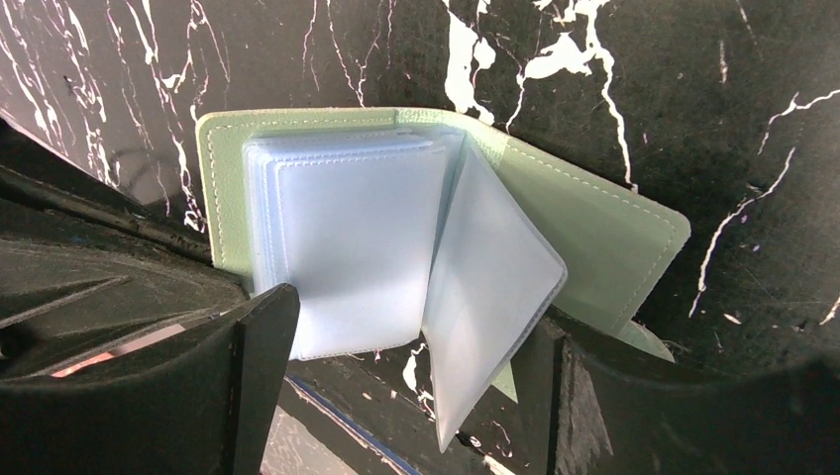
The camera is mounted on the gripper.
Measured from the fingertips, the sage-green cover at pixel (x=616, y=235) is 7 centimetres away.
